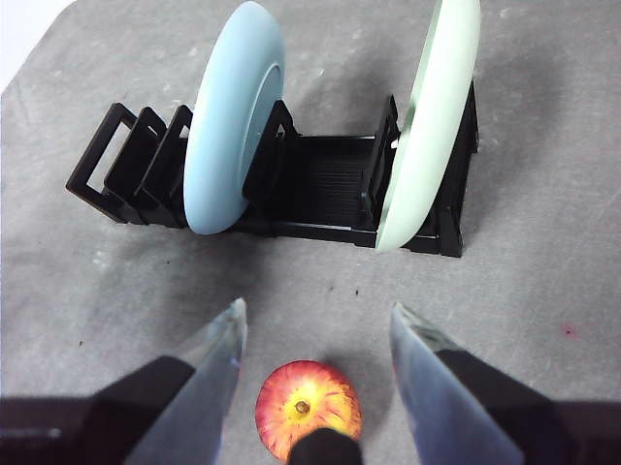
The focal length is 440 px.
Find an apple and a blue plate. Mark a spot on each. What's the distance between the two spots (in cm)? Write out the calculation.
Apple: at (307, 396), depth: about 29.4 cm
Blue plate: at (240, 89), depth: about 29.9 cm
Difference across the image: about 21.3 cm
Depth difference = 29.9 - 29.4 = 0.5 cm
Straight-line distance = sqrt(difference across the image^2 + depth difference^2) = sqrt(21.3^2 + 0.5^2) = 21.3 cm
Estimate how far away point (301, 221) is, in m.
0.419
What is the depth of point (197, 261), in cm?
45.8
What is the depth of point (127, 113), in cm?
51.8
